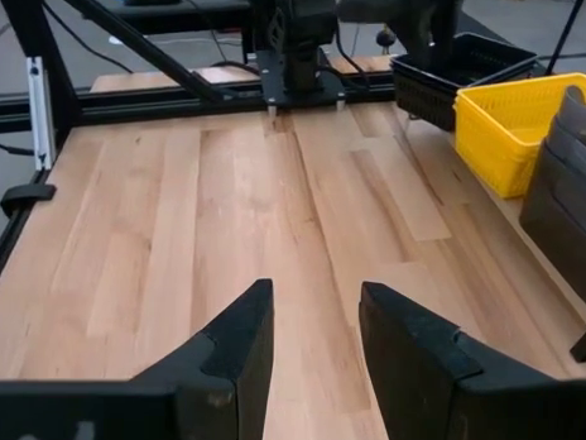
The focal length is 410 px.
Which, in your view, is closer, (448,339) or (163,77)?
(448,339)

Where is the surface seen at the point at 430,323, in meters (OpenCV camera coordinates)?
(0.027, 0.020, 0.080)

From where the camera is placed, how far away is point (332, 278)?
39.4 cm

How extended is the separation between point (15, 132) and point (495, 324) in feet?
2.28

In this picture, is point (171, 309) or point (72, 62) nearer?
point (171, 309)

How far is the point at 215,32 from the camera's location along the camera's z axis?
0.89 m

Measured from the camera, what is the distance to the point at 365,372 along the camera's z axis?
323 mm

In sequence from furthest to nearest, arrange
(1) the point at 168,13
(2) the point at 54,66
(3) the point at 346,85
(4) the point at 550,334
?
(1) the point at 168,13 → (3) the point at 346,85 → (2) the point at 54,66 → (4) the point at 550,334

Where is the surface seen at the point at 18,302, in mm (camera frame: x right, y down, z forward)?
(-258, 78, 375)

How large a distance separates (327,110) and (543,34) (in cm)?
321.7

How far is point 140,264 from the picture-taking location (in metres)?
0.41

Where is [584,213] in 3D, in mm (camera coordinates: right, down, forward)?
(215, -5, 303)

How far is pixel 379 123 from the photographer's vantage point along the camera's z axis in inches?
24.01

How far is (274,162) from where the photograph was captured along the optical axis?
538 millimetres

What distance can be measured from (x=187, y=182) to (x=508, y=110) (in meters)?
0.38

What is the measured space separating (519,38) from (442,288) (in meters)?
3.28

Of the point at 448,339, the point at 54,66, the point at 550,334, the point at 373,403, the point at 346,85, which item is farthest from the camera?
the point at 346,85

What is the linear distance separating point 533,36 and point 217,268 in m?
3.48

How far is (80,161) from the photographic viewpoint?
544mm

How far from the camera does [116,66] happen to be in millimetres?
754

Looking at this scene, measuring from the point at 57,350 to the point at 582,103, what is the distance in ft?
1.50

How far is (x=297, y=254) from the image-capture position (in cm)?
41.8

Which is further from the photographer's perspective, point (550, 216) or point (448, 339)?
point (550, 216)
